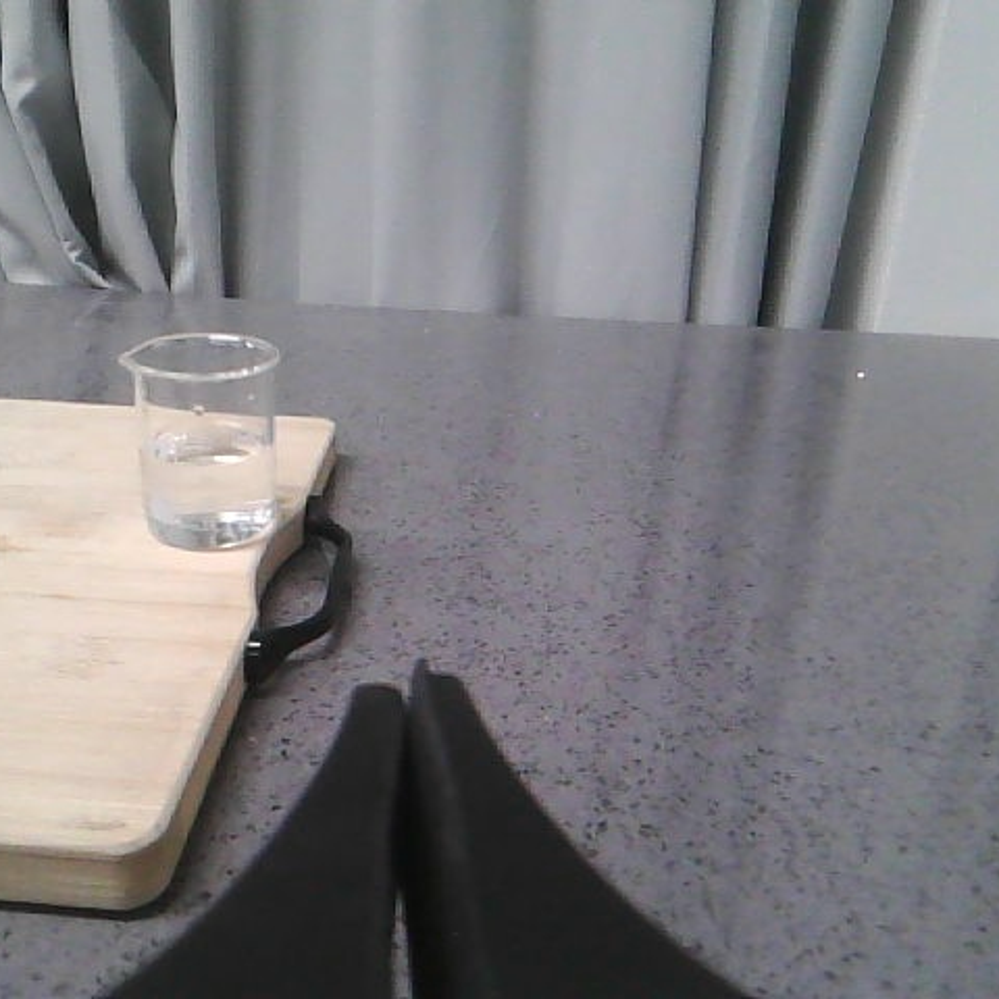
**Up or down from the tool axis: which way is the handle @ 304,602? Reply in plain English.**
You'd move down.

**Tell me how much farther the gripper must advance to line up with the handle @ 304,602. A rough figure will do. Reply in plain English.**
21 centimeters from the fingertips.

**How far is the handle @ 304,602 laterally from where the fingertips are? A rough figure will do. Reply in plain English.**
3 centimeters to the left, approximately.

